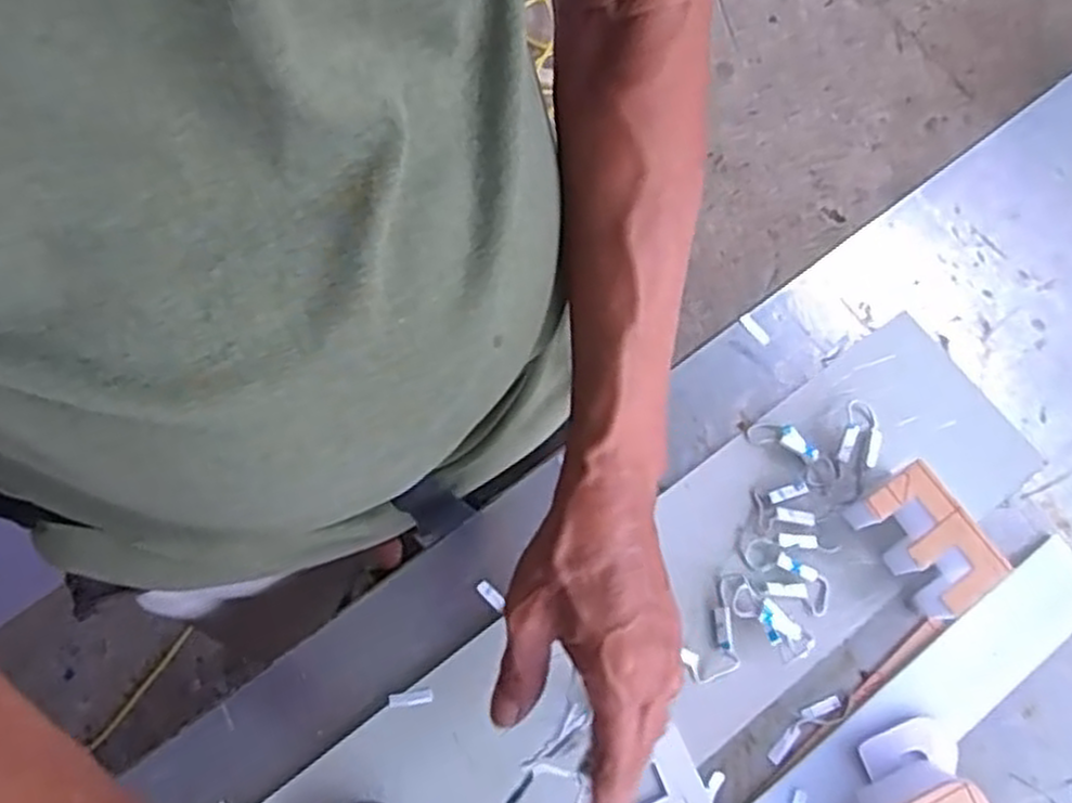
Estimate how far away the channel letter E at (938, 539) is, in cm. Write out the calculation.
Edges: (882, 482), (977, 603)
Actual size: about 9.4 cm
Apparent size = sqrt((977 - 882)^2 + (603 - 482)^2) = 154 px
Focal length: about 830 px
Distance = focal length * actual size / apparent size = 830 * 9.4 / 154 = 50.7 cm
